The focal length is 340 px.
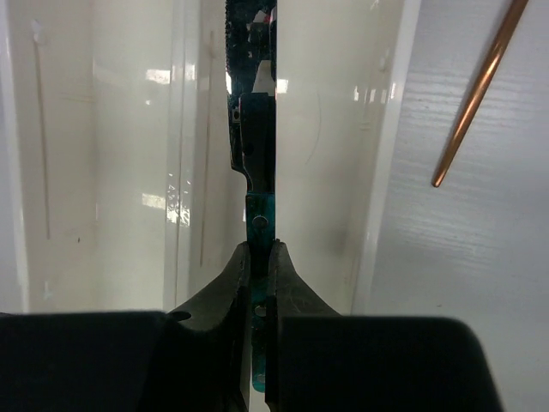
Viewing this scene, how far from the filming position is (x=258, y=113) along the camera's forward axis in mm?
121

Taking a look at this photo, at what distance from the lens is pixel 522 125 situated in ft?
0.625

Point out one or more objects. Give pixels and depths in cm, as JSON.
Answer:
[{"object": "bin wall", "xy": [382, 172], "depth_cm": 15.0}, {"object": "teal handle", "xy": [259, 215], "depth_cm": 13.3}]

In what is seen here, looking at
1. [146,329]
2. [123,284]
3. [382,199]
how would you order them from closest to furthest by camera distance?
[146,329] < [382,199] < [123,284]

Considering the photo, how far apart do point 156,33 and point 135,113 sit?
0.168 ft

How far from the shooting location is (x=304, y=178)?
21.3cm

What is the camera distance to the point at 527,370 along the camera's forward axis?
21.9cm

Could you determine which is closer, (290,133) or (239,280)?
(239,280)

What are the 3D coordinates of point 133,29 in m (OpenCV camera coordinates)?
(-0.090, -0.112, 0.210)

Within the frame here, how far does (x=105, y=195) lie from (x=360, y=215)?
0.175 metres

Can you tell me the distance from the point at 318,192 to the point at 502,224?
11.2 cm

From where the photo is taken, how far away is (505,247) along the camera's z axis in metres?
0.206

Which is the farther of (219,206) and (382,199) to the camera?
(219,206)

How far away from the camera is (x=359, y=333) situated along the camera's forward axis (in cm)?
3.3

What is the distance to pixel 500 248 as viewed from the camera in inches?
8.12

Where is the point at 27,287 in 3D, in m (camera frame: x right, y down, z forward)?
(-0.144, 0.046, 0.194)

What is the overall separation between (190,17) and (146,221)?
0.453 feet

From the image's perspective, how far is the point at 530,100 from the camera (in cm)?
18.7
